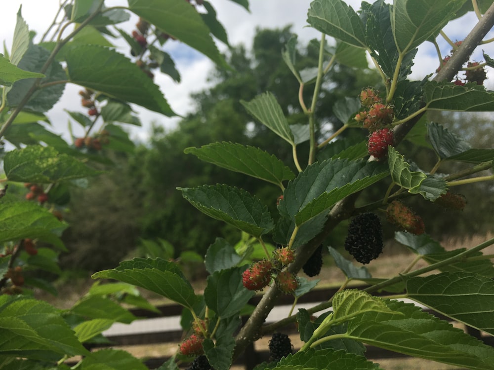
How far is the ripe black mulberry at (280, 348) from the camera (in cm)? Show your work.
Edges: (278, 332), (278, 360)
Physical size ≈ 2.4 cm
Apparent size = 360 - 332 = 28 px
Focal length ≈ 350 px
Depth = focal length · physical size / apparent size = 350 · 2.4 / 28 = 30.0 cm
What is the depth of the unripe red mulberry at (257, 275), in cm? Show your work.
Edges: (259, 261), (259, 290)
Physical size ≈ 2.2 cm
Apparent size = 290 - 261 = 29 px
Depth = focal length · physical size / apparent size = 350 · 2.2 / 29 = 26.6 cm
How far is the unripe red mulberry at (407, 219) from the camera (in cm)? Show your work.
Edges: (387, 205), (423, 233)
Physical size ≈ 3.3 cm
Apparent size = √((423 - 387)² + (233 - 205)²) = 46 px
Depth = focal length · physical size / apparent size = 350 · 3.3 / 46 = 25.1 cm
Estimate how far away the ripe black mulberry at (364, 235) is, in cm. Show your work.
Edges: (363, 213), (363, 264)
Physical size ≈ 4.0 cm
Apparent size = 264 - 213 = 51 px
Depth = focal length · physical size / apparent size = 350 · 4.0 / 51 = 27.5 cm
